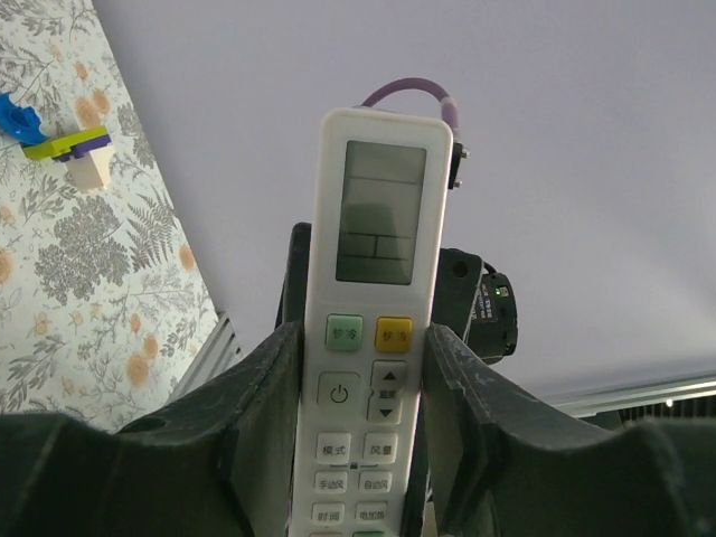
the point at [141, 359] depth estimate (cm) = 57.9
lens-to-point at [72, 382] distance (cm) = 46.8
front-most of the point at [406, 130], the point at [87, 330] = point at [406, 130]
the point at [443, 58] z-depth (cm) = 65.0
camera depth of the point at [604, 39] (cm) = 62.1
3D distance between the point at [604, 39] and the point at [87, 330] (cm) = 71.6
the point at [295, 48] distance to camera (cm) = 66.0
